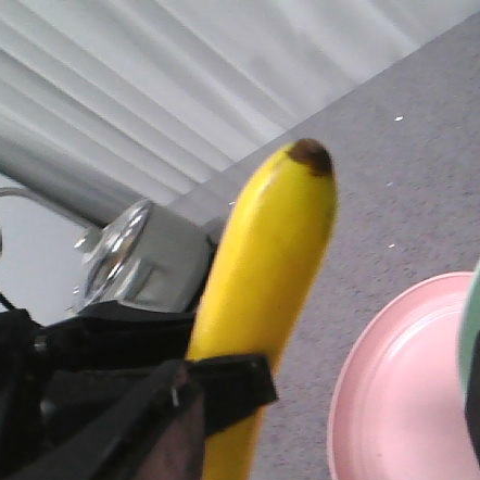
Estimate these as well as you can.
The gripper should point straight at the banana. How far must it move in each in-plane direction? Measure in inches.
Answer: left: 0.7, then up: 0.5
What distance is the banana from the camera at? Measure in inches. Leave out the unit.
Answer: 6.9
